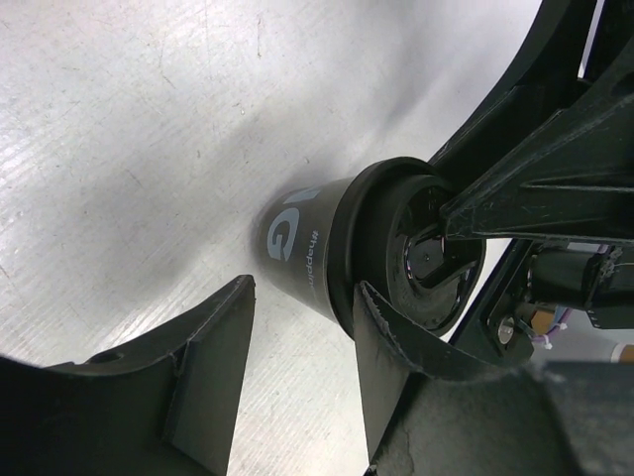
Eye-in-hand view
[request] How far away from the viewer does the point at column 245, row 188 sit? Measure in cm. Answer in JSON.
[reply] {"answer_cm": 23.0}
[request] How far away from the viewer does the point at column 421, row 138 sit? Measure in cm. Answer in JSON.
[reply] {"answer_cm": 31.5}
[request] How far away from the viewer does the point at column 197, row 68 sit? Measure in cm. Answer in JSON.
[reply] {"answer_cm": 20.8}
[request] How far away from the viewer does the point at column 357, row 196 sit? Measure in cm. Answer in JSON.
[reply] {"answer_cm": 15.7}
[request] How far away from the viewer does the point at column 154, row 100 sit? Measure in cm. Answer in JSON.
[reply] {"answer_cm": 19.7}
[request] How far away from the viewer does the point at column 464, row 239 sit? Measure in cm. Answer in JSON.
[reply] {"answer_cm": 17.0}
[request] Depth reading at the point at column 355, row 418? Measure in cm. Answer in JSON.
[reply] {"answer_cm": 30.1}
